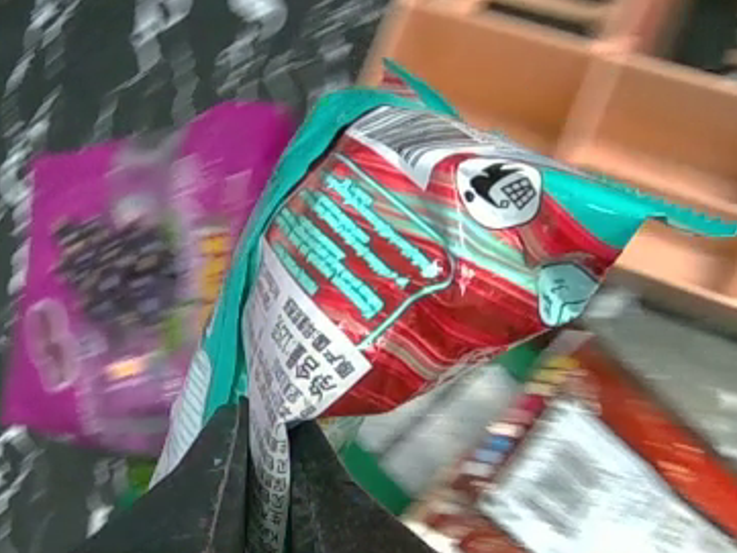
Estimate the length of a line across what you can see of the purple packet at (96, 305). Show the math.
Actual size ≈ 14.4 cm
Edges: (43, 432), (170, 131)
Size in pixels = sqrt((170 - 43)^2 + (432 - 131)^2) = 327 px
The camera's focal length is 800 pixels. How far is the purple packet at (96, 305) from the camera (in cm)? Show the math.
Distance = focal length * actual size / size in pixels = 800 * 14.4 / 327 = 35.2 cm
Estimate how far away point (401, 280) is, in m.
0.11
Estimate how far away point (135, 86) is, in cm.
44.0
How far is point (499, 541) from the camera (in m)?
0.28
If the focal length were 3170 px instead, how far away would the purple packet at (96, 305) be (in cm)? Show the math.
Distance = focal length * actual size / size in pixels = 3170 * 14.4 / 327 = 139.6 cm
